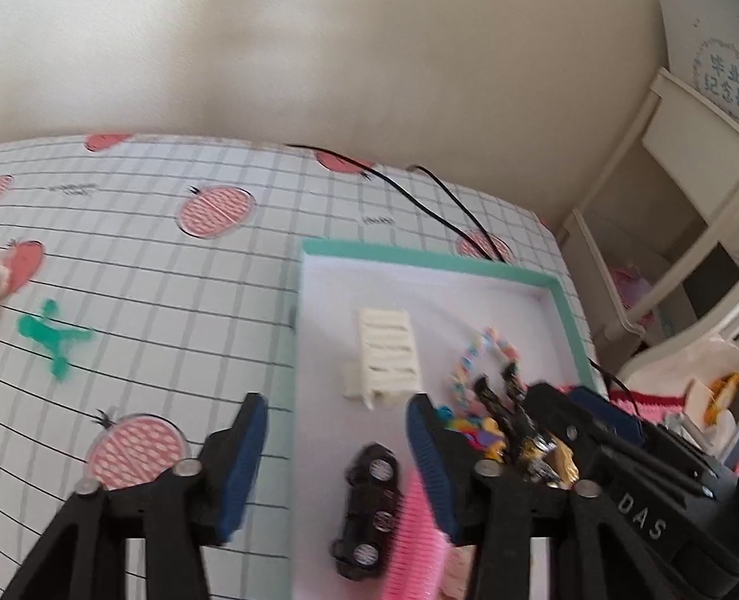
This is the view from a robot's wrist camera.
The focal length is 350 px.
the point at x=126, y=497 distance from viewpoint: 6.0 cm
far object the point at x=425, y=69 vs the point at x=587, y=213: the point at x=587, y=213
lens-to-point at x=61, y=463 distance: 12.5 cm
